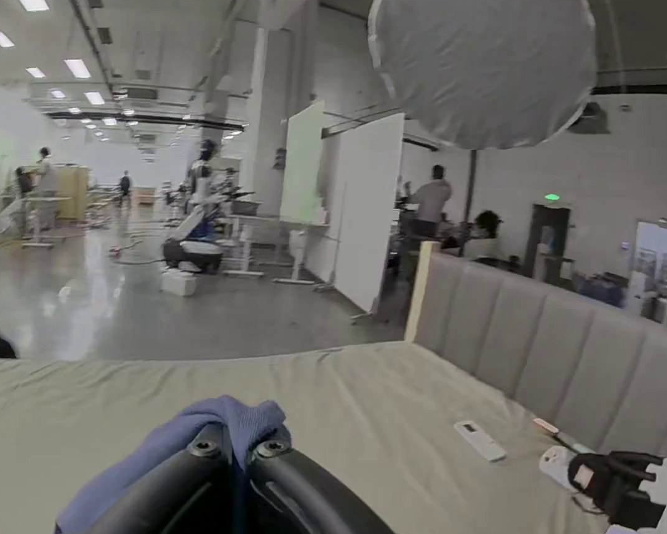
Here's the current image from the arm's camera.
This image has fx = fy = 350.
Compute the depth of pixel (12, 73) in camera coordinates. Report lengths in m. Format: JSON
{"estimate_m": 4.36}

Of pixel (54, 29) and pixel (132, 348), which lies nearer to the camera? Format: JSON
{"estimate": "pixel (132, 348)"}

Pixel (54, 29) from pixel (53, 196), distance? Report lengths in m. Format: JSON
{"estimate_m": 3.45}

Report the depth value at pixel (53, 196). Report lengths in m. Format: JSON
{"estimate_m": 4.79}

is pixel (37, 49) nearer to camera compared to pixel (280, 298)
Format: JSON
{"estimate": false}

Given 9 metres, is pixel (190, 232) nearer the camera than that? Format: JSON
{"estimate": true}

